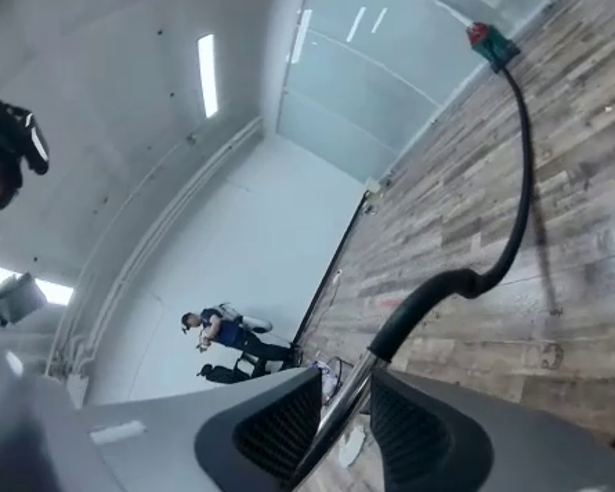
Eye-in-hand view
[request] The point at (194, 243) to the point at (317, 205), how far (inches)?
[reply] It comes to 91.1 in.
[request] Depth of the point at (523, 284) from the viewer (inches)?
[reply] I'd say 16.6 in.
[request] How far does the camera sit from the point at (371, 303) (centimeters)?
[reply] The depth is 145.5 cm.
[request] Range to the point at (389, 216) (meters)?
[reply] The depth is 2.177 m.
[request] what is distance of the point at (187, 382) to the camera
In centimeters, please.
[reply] Looks like 275.6 cm.
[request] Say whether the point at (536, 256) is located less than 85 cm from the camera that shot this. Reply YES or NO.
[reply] YES
